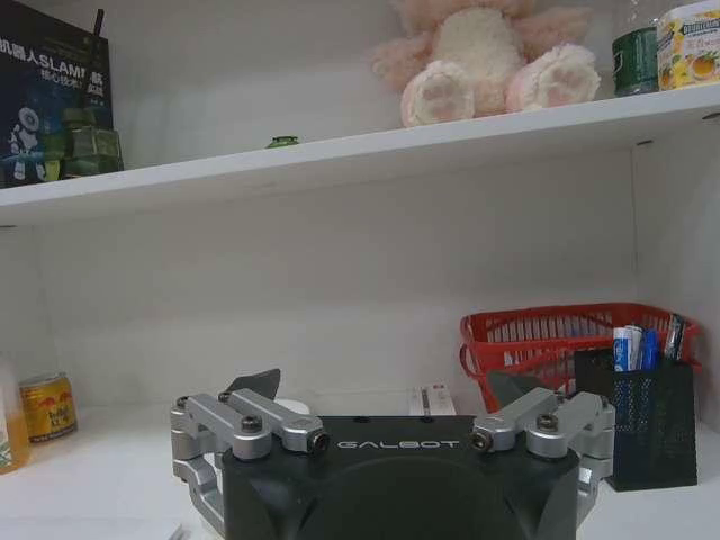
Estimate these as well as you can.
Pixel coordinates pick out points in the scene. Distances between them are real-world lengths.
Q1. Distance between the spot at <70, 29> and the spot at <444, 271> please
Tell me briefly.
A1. Best guess: 25.8 in.

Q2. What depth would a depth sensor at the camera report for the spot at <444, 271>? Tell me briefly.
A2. Close to 25.9 in.

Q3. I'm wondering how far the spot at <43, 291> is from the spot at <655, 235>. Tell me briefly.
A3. Around 37.7 in.

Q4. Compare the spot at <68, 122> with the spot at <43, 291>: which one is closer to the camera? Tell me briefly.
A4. The spot at <68, 122>.

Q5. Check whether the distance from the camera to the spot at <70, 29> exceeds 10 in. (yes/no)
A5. Yes

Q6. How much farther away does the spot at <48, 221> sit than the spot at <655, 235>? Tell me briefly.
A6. 5.4 in behind.

